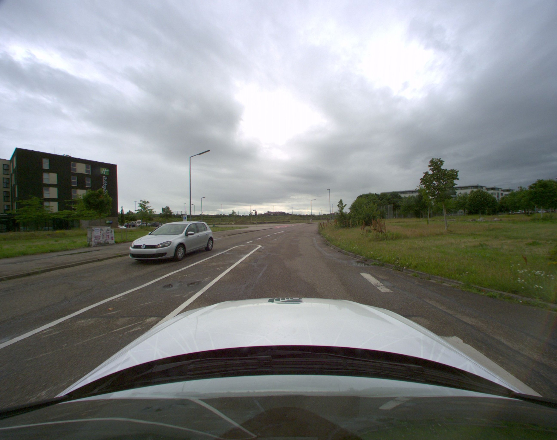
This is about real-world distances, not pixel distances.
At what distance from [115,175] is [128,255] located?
58326mm

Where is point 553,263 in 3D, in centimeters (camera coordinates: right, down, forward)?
(575, 92, 441)

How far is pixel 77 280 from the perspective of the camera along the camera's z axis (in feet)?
17.3

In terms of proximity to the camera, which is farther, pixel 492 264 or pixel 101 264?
pixel 101 264

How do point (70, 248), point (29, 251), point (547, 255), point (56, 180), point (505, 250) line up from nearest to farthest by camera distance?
point (547, 255)
point (505, 250)
point (29, 251)
point (70, 248)
point (56, 180)

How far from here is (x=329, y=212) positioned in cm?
4717

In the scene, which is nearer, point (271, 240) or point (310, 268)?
point (310, 268)

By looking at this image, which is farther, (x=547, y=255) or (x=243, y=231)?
(x=243, y=231)

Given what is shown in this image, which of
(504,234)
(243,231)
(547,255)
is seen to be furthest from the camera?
(243,231)

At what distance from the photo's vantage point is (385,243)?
10.0 meters

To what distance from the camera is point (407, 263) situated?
6021 mm

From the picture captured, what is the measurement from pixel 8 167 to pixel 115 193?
21536mm

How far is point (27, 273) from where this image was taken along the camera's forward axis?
5.90 meters

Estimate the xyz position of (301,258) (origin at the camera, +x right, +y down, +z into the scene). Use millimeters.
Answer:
(715, 1467, 7692)

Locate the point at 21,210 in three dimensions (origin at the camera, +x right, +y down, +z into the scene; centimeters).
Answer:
(-4718, -148, 3767)

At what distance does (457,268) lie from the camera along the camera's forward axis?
5274 millimetres

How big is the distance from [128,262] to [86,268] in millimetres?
1094

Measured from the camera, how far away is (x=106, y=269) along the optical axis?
626 centimetres

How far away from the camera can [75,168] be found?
154ft

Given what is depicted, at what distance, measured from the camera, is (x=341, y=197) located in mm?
45525

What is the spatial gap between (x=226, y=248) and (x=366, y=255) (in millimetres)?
6866

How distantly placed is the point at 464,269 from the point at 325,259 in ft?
12.5

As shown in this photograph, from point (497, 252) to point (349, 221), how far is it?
13.7 m
